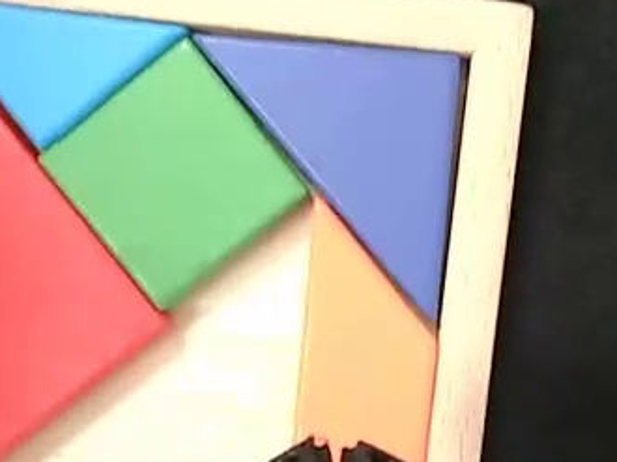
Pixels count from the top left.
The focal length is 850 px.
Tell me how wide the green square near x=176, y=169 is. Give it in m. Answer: About 0.036 m across.
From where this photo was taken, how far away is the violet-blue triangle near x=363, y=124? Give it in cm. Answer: Roughly 15.7 cm from the viewpoint.
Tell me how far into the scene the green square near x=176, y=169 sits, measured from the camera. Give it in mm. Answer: I'd estimate 158 mm.
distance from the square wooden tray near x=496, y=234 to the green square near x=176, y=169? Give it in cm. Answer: Just about 6.1 cm.
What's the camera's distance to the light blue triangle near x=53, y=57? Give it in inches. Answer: The depth is 6.2 in.
